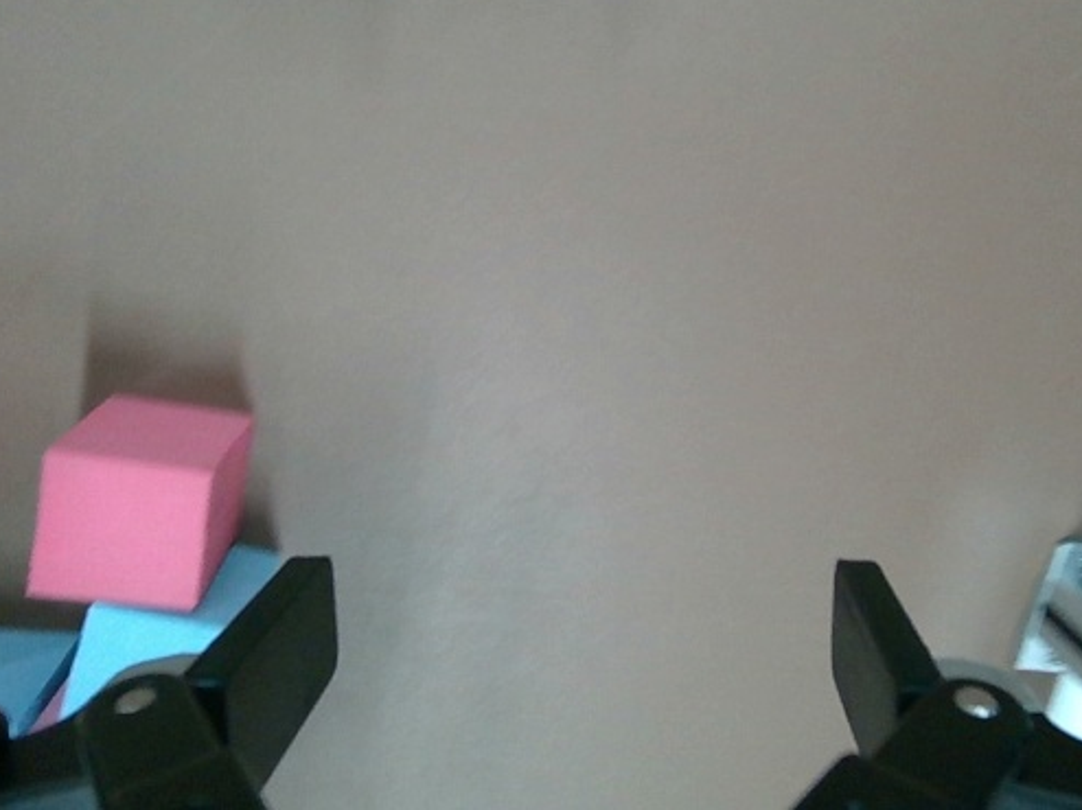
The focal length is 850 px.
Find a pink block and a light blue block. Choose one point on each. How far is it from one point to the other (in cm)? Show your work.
Pink block: pixel (145, 476), depth ~ 31.0 cm
Light blue block: pixel (121, 635), depth ~ 31.7 cm
Gap in the image plane ~ 6.3 cm
Depth gap = 31.7 - 31.0 = 0.7 cm
Straight-line distance = sqrt(gap in the image plane**2 + depth gap**2) = sqrt(6.3**2 + 0.7**2) = 6.3 cm
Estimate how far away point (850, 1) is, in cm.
37.8
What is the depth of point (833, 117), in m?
0.389
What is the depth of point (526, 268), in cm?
38.0
